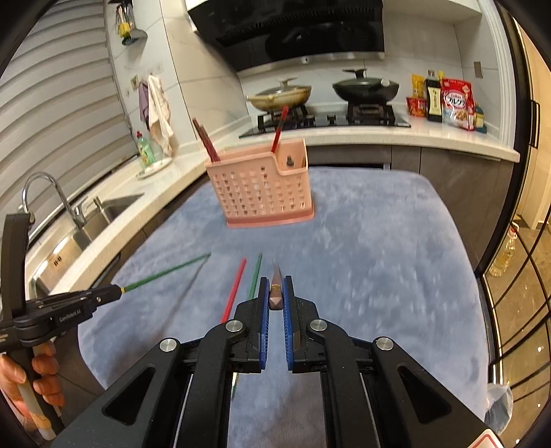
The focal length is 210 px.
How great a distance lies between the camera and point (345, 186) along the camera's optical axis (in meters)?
0.497

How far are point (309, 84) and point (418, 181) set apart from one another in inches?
38.96

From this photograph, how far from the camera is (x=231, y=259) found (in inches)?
14.70

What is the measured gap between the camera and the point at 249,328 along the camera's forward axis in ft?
0.251

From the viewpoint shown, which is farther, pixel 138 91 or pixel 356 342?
pixel 138 91

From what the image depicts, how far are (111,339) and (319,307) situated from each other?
368mm

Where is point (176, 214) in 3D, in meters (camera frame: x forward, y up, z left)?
(0.564, 0.050, 0.287)

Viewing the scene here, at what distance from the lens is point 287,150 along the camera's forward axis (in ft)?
1.290

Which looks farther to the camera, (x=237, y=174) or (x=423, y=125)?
(x=423, y=125)

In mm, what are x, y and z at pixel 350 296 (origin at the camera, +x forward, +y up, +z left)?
(268, -88, -100)

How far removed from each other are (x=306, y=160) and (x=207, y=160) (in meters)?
0.523

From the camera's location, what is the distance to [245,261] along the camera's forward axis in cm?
36.3

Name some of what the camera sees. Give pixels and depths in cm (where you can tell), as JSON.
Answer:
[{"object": "blue cloth", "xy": [378, 258], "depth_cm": 30.6}, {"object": "brown wooden chopstick", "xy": [276, 291]}]

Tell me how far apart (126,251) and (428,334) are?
0.669 meters

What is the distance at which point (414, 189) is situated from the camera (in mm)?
430

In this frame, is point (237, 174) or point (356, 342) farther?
point (237, 174)

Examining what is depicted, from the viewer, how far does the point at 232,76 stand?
107.2cm

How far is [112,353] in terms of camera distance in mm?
238
